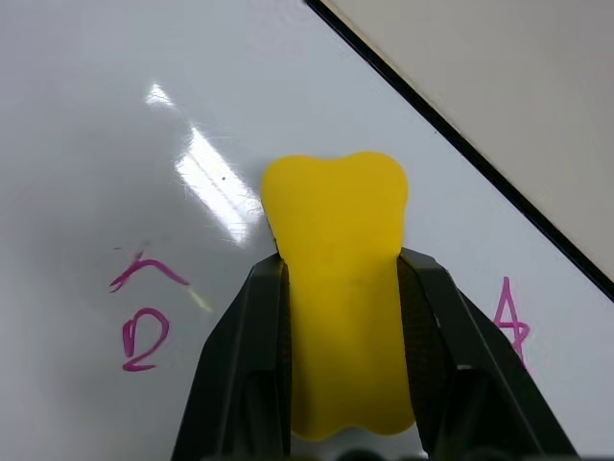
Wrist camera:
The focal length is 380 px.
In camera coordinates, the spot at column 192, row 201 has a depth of 4.3 inches.
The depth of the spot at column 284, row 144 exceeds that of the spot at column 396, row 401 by 1.2 inches.
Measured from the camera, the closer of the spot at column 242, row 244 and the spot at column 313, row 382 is the spot at column 313, row 382.
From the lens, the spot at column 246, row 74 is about 4.6 inches away.
